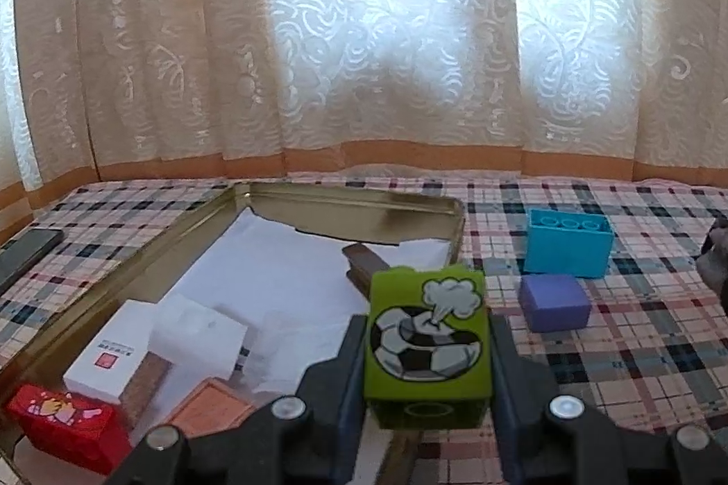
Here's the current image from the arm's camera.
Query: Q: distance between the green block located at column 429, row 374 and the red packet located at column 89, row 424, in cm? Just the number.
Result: 15.5
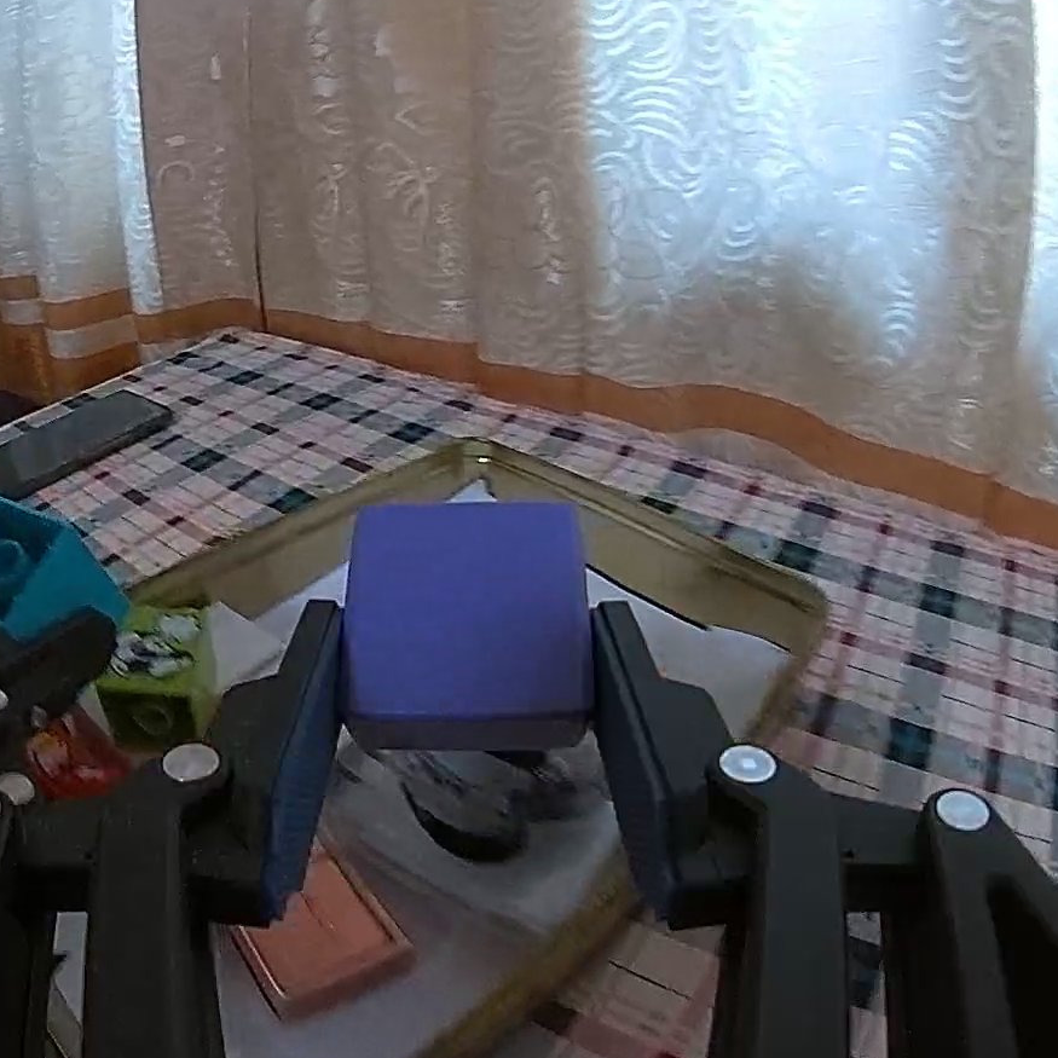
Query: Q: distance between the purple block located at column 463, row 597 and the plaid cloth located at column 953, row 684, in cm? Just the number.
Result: 28.4
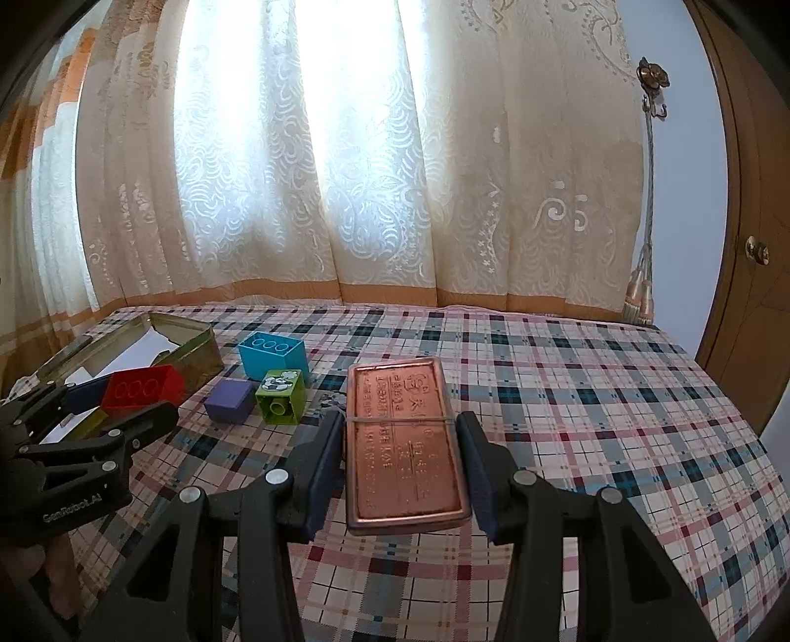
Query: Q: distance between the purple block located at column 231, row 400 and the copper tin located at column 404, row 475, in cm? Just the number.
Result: 19.7
